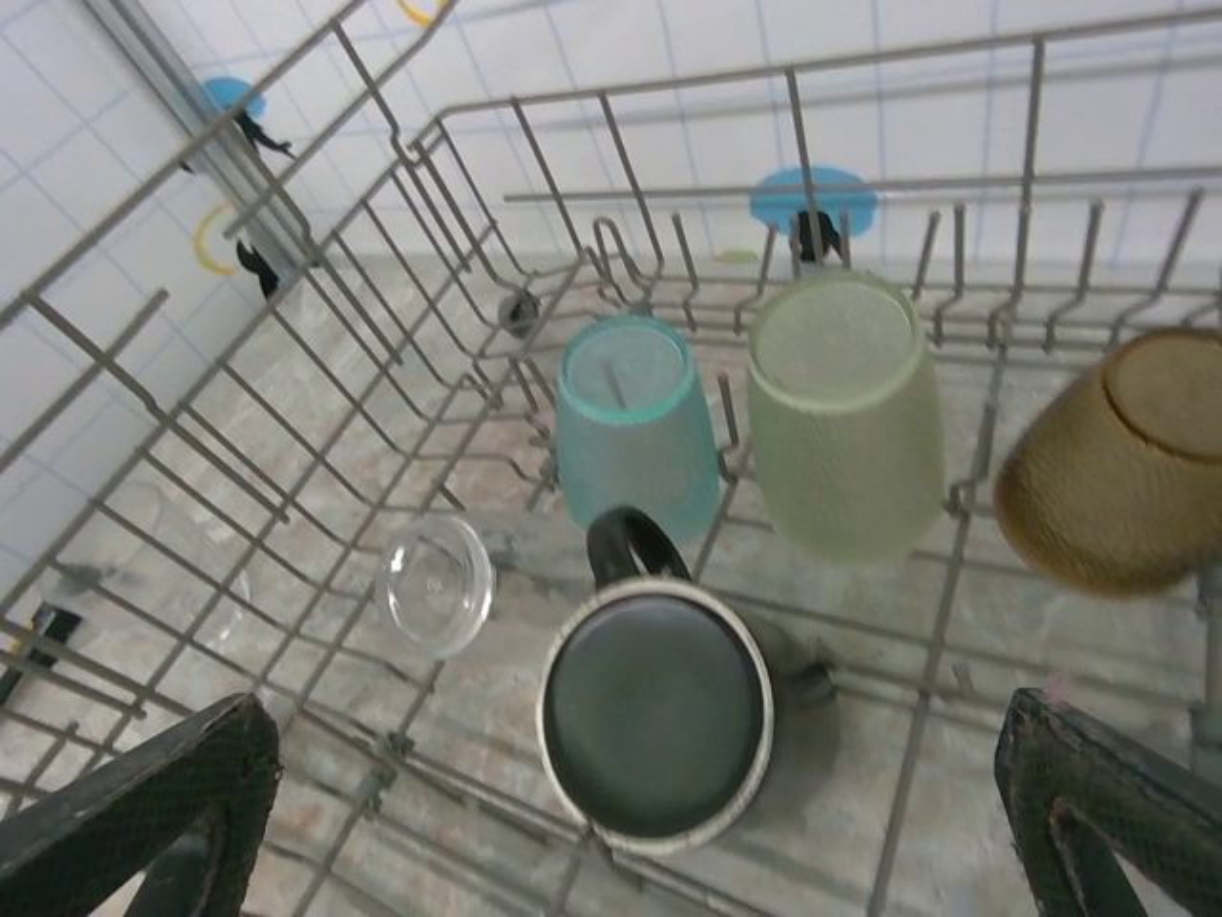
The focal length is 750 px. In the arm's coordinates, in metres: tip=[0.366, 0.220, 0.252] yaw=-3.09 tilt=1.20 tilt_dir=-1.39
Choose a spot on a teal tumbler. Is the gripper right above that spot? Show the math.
Teal tumbler: at (636, 430)
Where the gripper would land: below the image
Error right in the image: about -0.033 m
Error up in the image: about 0.161 m
Image right, in the arm's axes = (cos(yaw), sin(yaw)) = (cos(-3.09), sin(-3.09)) = (-0.999, -0.052)
Image up, in the arm's axes = (-sin(yaw), cos(yaw)) = (0.052, -0.999)
Move = error right * image right + error up * image up = -0.033 * (-0.999, -0.052) + 0.161 * (0.052, -0.999) = (0.041, -0.159) m
Target = tip + move = (0.366, 0.220) + (0.041, -0.159) = (0.407, 0.061) m
Length of the move = sqrt(0.041^2 + (-0.159)^2) = 0.164 m
Lined up (within 0.02 m)? 0.164 >= 0.02, so no
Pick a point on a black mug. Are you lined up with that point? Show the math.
Black mug: at (659, 711)
Where the gripper would land: below the image
Error right in the image: about -0.032 m
Error up in the image: about 0.056 m
Image right, in the arm's axes = (cos(yaw), sin(yaw)) = (cos(-3.09), sin(-3.09)) = (-0.999, -0.052)
Image up, in the arm's axes = (-sin(yaw), cos(yaw)) = (0.052, -0.999)
Move = error right * image right + error up * image up = -0.032 * (-0.999, -0.052) + 0.056 * (0.052, -0.999) = (0.035, -0.054) m
Target = tip + move = (0.366, 0.220) + (0.035, -0.054) = (0.401, 0.166) m
Length of the move = sqrt(0.035^2 + (-0.054)^2) = 0.064 m
Lined up (within 0.02 m)? 0.064 >= 0.02, so no
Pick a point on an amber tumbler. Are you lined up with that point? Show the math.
Amber tumbler: at (1117, 459)
Where the gripper would land: below the image
Error right in the image: about 0.113 m
Error up in the image: about 0.106 m
Image right, in the arm's axes = (cos(yaw), sin(yaw)) = (cos(-3.09), sin(-3.09)) = (-0.999, -0.052)
Image up, in the arm's axes = (-sin(yaw), cos(yaw)) = (0.052, -0.999)
Move = error right * image right + error up * image up = 0.113 * (-0.999, -0.052) + 0.106 * (0.052, -0.999) = (-0.107, -0.112) m
Target = tip + move = (0.366, 0.220) + (-0.107, -0.112) = (0.259, 0.108) m
Length of the move = sqrt((-0.107)^2 + (-0.112)^2) = 0.155 m
Lined up (within 0.02 m)? 0.155 >= 0.02, so no
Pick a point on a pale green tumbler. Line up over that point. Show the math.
Pale green tumbler: at (844, 411)
Where the gripper would land: below the image
Error right in the image: about 0.041 m
Error up in the image: about 0.132 m
Image right, in the arm's axes = (cos(yaw), sin(yaw)) = (cos(-3.09), sin(-3.09)) = (-0.999, -0.052)
Image up, in the arm's axes = (-sin(yaw), cos(yaw)) = (0.052, -0.999)
Move = error right * image right + error up * image up = 0.041 * (-0.999, -0.052) + 0.132 * (0.052, -0.999) = (-0.034, -0.134) m
Target = tip + move = (0.366, 0.220) + (-0.034, -0.134) = (0.332, 0.086) m
Length of the move = sqrt((-0.034)^2 + (-0.134)^2) = 0.138 m
Lined up before the move (within 0.02 m)? 0.138 >= 0.02, so no
